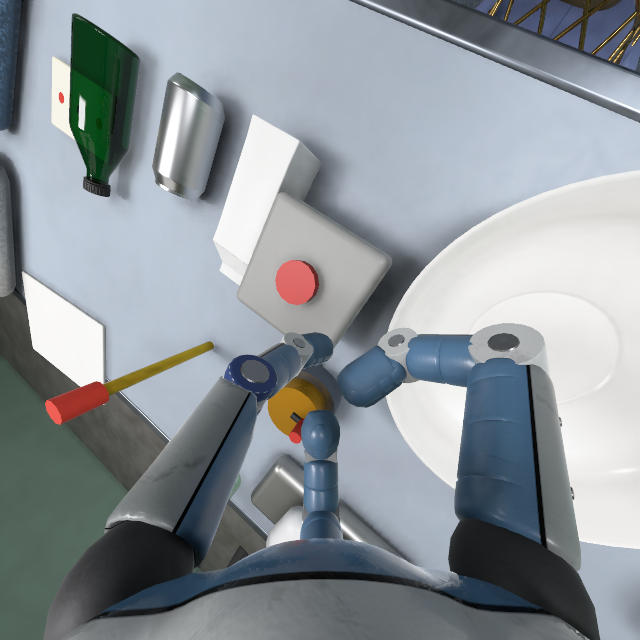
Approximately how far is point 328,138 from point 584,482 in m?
0.430

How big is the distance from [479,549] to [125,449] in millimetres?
3523

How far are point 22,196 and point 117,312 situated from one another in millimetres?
353

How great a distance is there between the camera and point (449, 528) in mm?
326

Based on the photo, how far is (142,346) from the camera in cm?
49.0

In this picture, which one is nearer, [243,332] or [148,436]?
[243,332]

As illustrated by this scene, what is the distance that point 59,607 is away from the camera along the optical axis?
33 mm

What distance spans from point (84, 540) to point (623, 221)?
4.036 meters

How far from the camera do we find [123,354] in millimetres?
524

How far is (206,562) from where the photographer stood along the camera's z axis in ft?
8.014

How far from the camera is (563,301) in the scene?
0.711 feet

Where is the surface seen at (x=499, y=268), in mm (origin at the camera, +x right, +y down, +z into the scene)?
(167, -48, 217)

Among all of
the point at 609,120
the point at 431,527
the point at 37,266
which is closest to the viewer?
the point at 609,120

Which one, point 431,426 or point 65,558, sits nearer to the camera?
point 431,426

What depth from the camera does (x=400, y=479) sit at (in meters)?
0.336

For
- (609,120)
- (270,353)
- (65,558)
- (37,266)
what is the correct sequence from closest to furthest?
1. (270,353)
2. (609,120)
3. (37,266)
4. (65,558)

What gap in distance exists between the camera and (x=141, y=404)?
547 millimetres

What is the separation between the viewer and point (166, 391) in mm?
497

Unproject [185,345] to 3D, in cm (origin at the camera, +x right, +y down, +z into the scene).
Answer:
(-25.4, 4.8, 43.9)

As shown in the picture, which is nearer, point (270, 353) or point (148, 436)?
point (270, 353)

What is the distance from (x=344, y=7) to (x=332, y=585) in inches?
15.51

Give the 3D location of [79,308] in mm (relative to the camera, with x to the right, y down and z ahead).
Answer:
(-559, -27, 541)

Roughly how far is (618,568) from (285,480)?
407mm
